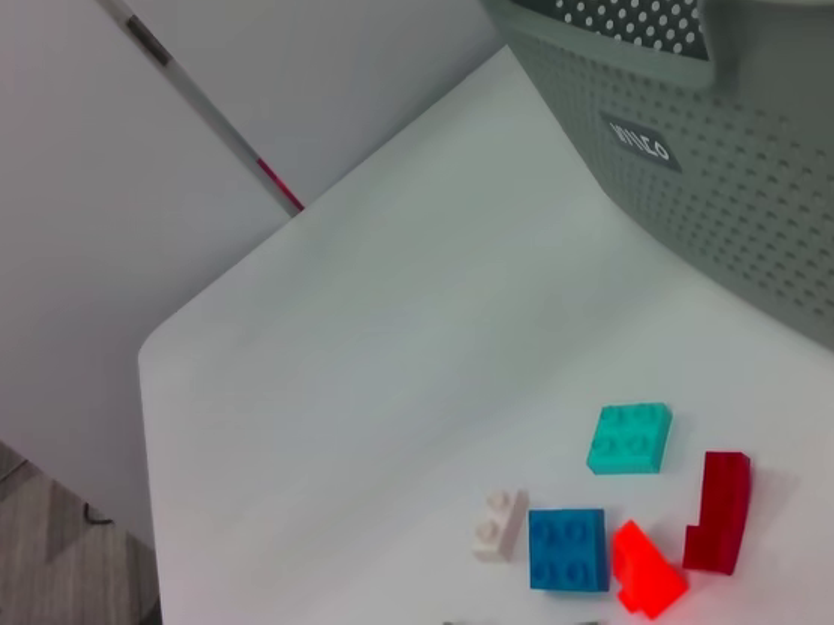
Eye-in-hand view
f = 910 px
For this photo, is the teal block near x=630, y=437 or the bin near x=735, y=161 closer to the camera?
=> The bin
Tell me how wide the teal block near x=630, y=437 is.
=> ~3.3 cm
